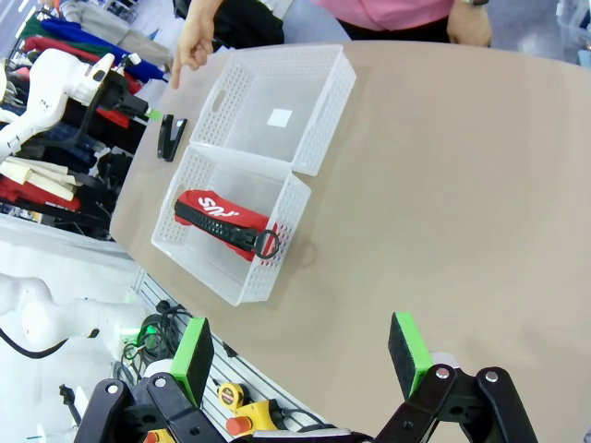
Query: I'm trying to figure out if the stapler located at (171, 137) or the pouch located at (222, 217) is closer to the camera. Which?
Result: The pouch.
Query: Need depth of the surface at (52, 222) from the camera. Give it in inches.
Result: Around 85.7 inches.
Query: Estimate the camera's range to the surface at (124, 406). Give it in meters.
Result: Around 0.083 meters.
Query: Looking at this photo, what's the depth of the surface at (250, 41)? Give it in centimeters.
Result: Around 185.5 centimeters.
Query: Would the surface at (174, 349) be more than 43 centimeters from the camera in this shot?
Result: Yes.
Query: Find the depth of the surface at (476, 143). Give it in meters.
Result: Around 0.388 meters.
